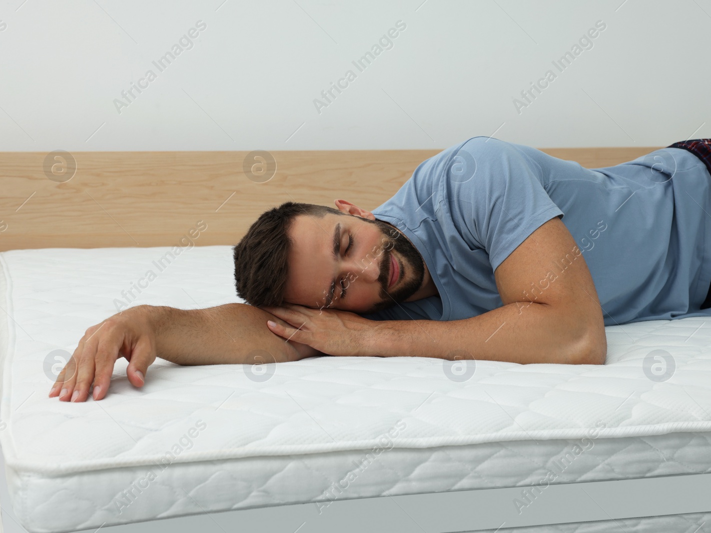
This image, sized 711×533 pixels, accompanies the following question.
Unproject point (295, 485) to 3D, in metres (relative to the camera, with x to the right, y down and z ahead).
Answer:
(-0.06, 0.21, 0.61)

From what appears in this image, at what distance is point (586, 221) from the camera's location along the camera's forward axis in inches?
42.2

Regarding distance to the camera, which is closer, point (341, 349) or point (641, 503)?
point (641, 503)

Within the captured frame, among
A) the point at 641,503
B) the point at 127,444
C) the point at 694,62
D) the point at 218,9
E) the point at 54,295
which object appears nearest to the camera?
the point at 127,444

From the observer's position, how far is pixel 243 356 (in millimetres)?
908

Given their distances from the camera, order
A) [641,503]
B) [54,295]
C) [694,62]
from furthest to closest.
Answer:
1. [694,62]
2. [54,295]
3. [641,503]

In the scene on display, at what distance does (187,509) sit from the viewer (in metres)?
0.58

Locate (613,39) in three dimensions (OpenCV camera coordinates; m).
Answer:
(0.91, -0.80, 2.21)

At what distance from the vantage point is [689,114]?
2312 mm

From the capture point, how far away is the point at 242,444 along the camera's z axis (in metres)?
0.60

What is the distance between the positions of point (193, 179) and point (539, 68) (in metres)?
1.23

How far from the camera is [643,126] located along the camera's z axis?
2286 millimetres

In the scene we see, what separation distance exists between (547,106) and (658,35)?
1.60ft

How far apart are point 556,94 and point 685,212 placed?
1160mm

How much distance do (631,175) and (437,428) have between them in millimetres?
823

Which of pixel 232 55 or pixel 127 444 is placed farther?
pixel 232 55

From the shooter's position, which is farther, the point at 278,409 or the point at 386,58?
the point at 386,58

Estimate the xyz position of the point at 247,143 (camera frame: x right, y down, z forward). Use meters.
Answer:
(-0.33, -0.38, 1.95)

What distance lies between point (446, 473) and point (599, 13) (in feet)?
6.73

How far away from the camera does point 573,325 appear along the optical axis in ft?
2.81

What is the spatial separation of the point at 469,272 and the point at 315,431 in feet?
1.65

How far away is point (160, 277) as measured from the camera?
1.42 meters

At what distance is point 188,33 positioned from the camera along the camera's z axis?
6.05ft
